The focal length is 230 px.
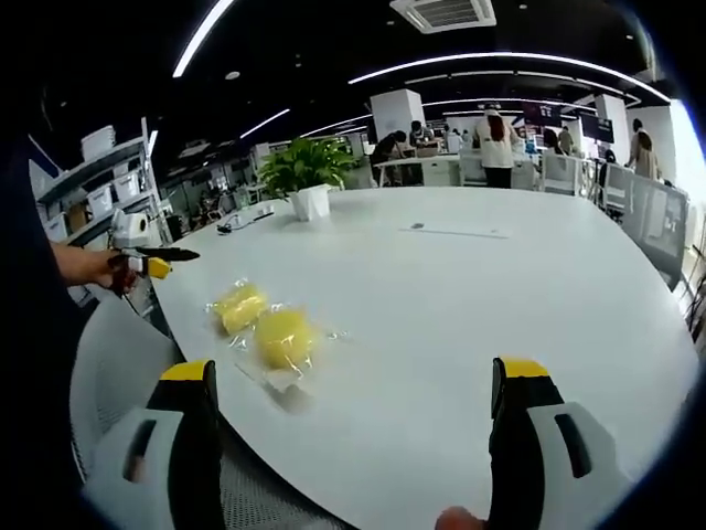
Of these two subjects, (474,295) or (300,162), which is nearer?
(474,295)

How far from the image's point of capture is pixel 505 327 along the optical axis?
242mm

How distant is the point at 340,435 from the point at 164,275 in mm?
324

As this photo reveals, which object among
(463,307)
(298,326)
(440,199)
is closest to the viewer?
(298,326)

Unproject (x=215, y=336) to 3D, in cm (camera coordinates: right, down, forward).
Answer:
(-23.8, 12.8, 33.3)

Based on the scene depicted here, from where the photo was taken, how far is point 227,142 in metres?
5.148

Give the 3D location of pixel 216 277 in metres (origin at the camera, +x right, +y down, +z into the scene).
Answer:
(-0.387, 0.046, 0.572)

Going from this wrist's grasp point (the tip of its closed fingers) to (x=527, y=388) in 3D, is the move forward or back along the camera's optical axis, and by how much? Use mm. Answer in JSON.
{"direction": "back", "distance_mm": 62}

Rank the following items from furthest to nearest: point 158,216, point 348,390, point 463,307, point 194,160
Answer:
point 194,160 → point 158,216 → point 463,307 → point 348,390

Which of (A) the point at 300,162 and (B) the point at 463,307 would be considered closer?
(B) the point at 463,307

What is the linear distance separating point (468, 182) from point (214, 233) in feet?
10.223

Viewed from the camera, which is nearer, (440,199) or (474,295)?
(474,295)

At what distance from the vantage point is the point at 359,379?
0.230 meters

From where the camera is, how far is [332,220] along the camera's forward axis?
0.853 meters

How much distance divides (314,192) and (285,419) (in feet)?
2.555

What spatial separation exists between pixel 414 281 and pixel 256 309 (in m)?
0.269

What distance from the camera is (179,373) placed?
73 mm

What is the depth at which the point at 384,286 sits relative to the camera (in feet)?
1.283

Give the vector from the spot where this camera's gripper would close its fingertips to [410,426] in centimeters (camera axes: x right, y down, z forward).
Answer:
(3.9, 9.3, 3.8)

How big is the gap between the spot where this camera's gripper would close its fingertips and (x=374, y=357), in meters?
0.140

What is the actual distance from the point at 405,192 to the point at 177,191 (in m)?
6.168

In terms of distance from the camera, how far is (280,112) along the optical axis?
4477 mm

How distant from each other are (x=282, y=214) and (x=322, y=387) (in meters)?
1.093

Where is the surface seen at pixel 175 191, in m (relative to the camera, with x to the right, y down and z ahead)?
(-4.655, -1.817, 4.553)

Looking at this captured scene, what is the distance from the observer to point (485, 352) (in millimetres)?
219

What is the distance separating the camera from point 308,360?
26.6cm

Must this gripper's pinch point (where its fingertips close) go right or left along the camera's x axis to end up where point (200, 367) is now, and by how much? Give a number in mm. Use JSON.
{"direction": "left", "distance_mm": 83}
